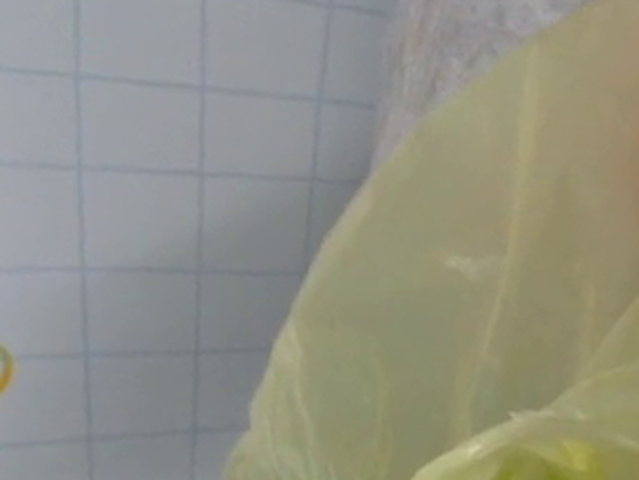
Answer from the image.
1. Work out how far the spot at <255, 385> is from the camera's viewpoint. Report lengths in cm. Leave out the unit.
74.4
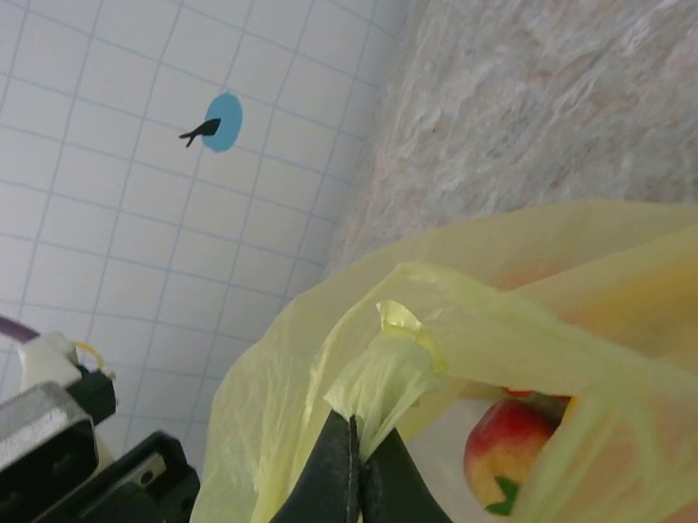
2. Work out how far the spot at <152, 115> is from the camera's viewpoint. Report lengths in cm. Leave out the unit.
62.5
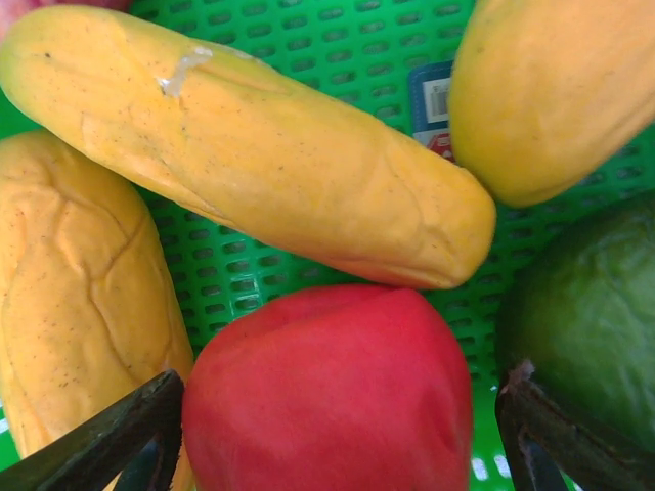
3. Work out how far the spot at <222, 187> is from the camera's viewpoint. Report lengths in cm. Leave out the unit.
8.9
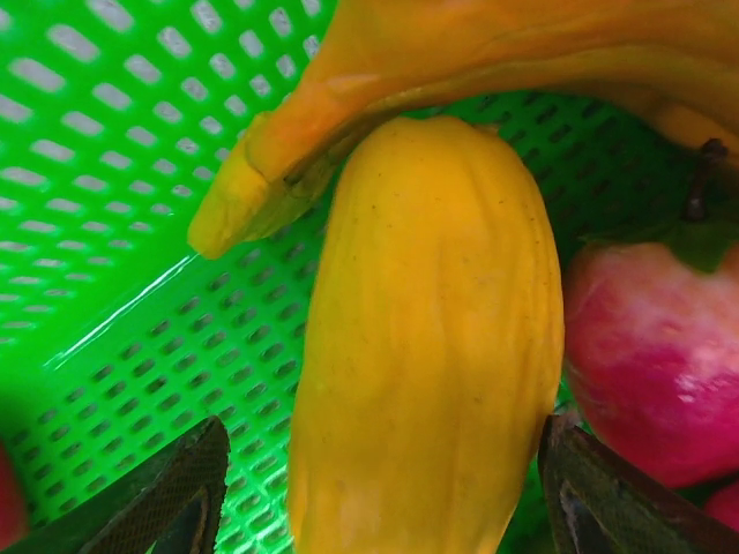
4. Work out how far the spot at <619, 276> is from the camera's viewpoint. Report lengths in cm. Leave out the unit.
9.6
